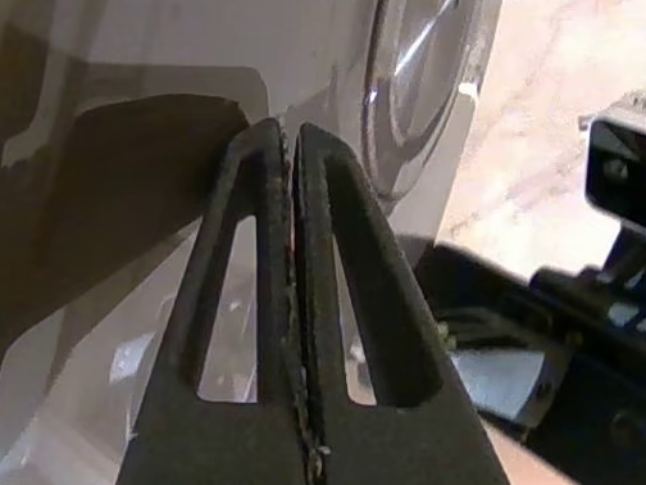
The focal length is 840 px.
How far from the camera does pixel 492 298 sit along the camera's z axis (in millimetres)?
315

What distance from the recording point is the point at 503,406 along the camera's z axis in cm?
29.6

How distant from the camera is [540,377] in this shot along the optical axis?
0.301 m

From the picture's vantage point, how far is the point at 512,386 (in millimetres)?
295
